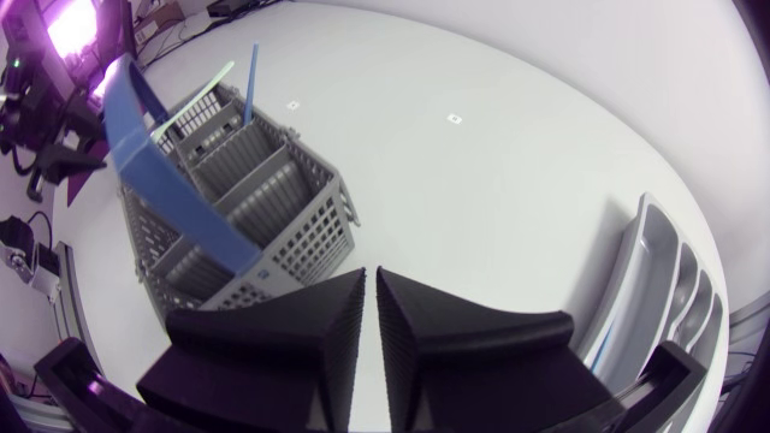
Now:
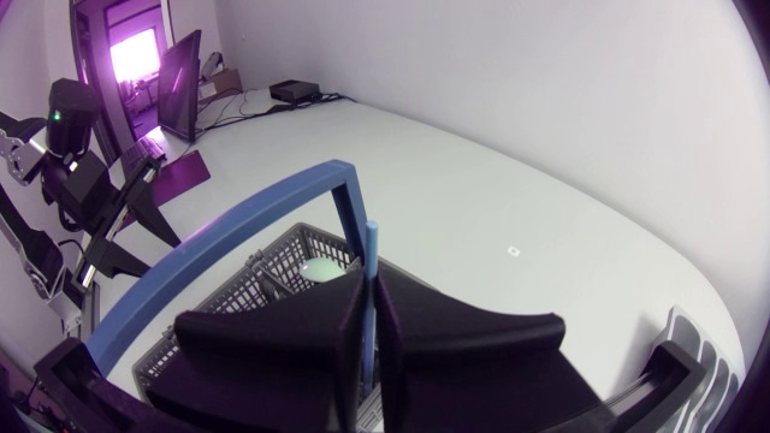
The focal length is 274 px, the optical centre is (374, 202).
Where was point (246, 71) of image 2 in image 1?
[185, 1]
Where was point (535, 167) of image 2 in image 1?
[486, 46]
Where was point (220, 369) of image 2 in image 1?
on the gripper
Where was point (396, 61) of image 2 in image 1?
out of view
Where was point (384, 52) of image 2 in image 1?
out of view
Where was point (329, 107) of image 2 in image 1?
[266, 12]
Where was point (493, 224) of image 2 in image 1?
[436, 97]
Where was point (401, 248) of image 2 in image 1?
[335, 128]
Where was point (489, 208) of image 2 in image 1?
[431, 82]
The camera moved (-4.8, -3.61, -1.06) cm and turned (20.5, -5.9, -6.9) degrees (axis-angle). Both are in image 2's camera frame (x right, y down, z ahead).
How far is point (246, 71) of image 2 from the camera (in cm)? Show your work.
Same point in image 1: (185, 1)
Lens distortion: too large to triangulate
Depth ~ 169.4 cm
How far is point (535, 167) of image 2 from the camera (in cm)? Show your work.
Same point in image 1: (486, 46)
Lens distortion: too large to triangulate
Depth ~ 54.0 cm
